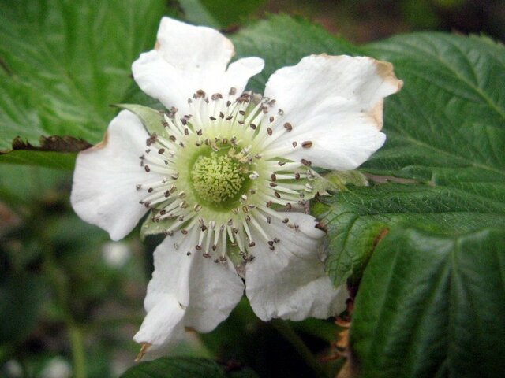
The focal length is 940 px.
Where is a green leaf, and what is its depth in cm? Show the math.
Location: (286, 44)
Endpoints: (237, 49), (360, 49)
Size in pixels = 360 - 237 = 123 px
Physical size ≈ 1.5 cm
Depth = focal length · physical size / size in pixels = 940 · 1.5 / 123 = 11.5 cm
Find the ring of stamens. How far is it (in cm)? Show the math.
Location: (223, 175)
Endpoints: (196, 93), (252, 258)
Size in pixels = √((252 - 196)² + (258 - 93)²) = 174 px
Physical size ≈ 1.9 cm
Depth = focal length · physical size / size in pixels = 940 · 1.9 / 174 = 10.3 cm
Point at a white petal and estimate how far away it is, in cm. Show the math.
Location: (333, 107)
Endpoints: (278, 121), (401, 87)
Size in pixels = √((401 - 278)² + (121 - 87)²) = 128 px
Physical size ≈ 1.4 cm
Depth = focal length · physical size / size in pixels = 940 · 1.4 / 128 = 10.3 cm
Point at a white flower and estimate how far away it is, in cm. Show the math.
Location: (232, 176)
Endpoints: (140, 342), (310, 56)
Size in pixels = √((310 - 140)² + (342 - 56)²) = 333 px
Physical size ≈ 3.6 cm
Depth = focal length · physical size / size in pixels = 940 · 3.6 / 333 = 10.2 cm
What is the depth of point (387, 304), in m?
0.087
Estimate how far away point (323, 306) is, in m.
0.099
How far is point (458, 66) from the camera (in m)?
0.120
